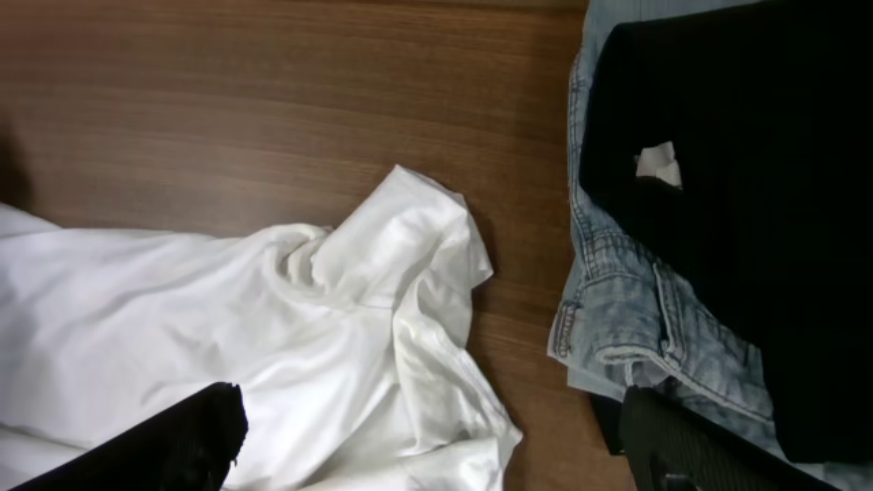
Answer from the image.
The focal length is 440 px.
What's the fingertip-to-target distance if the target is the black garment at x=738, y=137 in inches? 8.3 inches
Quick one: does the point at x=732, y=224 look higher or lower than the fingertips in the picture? higher
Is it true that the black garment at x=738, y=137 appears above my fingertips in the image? yes
